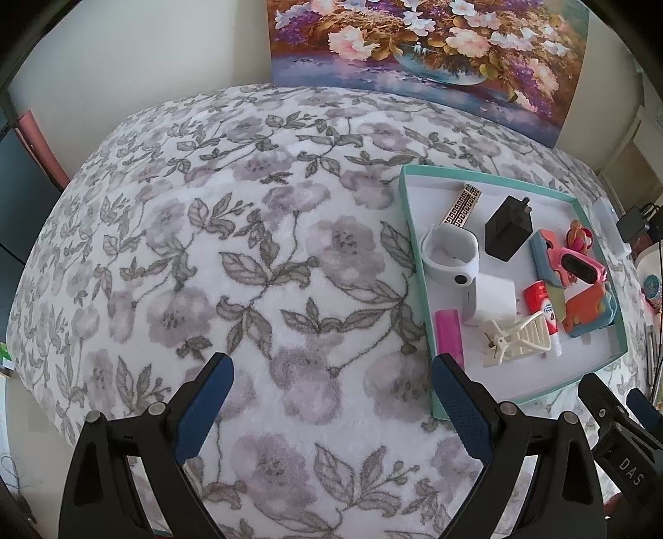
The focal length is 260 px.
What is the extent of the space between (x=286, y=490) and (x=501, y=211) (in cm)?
30.7

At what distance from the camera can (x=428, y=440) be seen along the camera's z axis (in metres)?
0.158

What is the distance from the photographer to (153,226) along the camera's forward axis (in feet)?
0.812

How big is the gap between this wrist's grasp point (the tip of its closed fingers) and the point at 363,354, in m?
0.067

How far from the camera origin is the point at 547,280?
191 millimetres

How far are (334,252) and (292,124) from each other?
0.767 feet

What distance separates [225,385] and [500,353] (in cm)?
17.5

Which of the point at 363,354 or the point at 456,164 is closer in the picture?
the point at 363,354

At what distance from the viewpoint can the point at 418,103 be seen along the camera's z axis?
34.9 centimetres

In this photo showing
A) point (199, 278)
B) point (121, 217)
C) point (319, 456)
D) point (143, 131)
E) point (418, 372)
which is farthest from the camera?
point (143, 131)

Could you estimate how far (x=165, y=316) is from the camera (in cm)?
20.3

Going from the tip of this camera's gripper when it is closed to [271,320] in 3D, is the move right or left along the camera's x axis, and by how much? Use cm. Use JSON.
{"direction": "left", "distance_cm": 4.8}

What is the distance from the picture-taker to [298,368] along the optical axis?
186 millimetres

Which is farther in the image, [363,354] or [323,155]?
[323,155]

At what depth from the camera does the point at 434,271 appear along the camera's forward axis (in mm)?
186

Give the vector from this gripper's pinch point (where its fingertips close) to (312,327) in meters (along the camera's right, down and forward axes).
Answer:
(-0.014, -0.001, 0.068)

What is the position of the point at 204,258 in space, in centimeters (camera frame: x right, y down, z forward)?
(-12.4, -2.6, 22.7)

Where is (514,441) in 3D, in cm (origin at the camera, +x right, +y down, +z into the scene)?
(5.4, 4.6, 4.9)

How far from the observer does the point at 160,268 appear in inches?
8.82

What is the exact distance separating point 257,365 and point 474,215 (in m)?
0.261

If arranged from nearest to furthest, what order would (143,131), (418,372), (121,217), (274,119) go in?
1. (418,372)
2. (121,217)
3. (274,119)
4. (143,131)

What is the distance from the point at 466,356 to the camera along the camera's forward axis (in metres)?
0.182

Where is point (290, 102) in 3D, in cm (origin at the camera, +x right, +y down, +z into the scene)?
(-6.9, -31.1, 35.0)

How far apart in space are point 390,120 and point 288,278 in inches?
11.45

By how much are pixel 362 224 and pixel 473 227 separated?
0.391 ft

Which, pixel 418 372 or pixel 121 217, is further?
pixel 121 217

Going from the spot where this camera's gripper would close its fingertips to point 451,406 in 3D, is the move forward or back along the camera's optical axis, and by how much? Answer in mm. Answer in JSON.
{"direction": "back", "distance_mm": 42}
